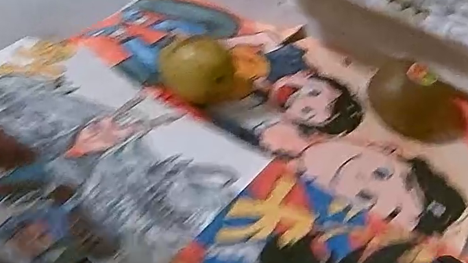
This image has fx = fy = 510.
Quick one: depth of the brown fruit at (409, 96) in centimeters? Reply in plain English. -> Close to 37.3 centimetres.
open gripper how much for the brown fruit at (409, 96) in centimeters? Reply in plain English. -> Around 5.2 centimetres, I'd say.
